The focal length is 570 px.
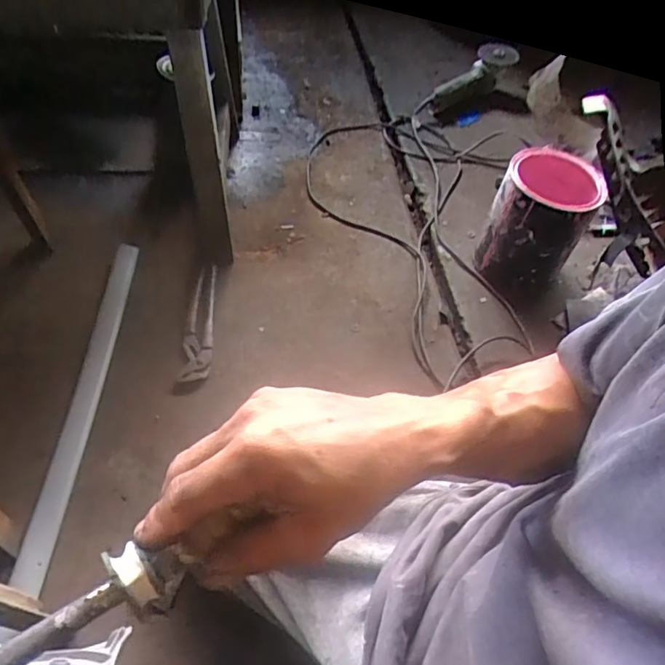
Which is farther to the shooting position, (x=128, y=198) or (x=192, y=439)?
(x=128, y=198)

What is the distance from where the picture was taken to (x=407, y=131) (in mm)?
1300

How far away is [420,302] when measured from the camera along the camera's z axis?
0.978 m

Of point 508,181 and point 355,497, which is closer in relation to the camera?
point 355,497

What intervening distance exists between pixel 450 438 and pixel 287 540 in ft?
0.317

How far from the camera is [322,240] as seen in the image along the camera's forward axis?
1.061m

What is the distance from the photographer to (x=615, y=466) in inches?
11.26

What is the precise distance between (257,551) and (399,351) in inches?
26.80

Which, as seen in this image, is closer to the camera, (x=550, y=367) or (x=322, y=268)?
(x=550, y=367)

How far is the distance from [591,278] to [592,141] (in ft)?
1.257

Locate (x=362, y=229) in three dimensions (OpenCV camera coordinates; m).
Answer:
(0.059, -0.201, 1.106)

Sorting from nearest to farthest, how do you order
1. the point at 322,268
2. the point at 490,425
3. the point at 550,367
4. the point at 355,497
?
the point at 355,497 → the point at 490,425 → the point at 550,367 → the point at 322,268

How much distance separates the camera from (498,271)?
3.283 feet

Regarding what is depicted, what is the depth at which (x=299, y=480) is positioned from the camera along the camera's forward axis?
246 millimetres

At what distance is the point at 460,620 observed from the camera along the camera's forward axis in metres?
0.402

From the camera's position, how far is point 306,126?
1312 millimetres

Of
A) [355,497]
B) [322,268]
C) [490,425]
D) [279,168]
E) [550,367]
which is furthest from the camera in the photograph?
[279,168]

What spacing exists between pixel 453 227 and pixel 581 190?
0.865ft

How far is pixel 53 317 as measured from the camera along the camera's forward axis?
96.9 centimetres

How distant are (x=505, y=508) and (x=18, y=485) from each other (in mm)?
626

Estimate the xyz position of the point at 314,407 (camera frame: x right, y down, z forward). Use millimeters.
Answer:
(-9, 37, 278)

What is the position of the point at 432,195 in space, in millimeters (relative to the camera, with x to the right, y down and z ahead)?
(208, -286, 1178)
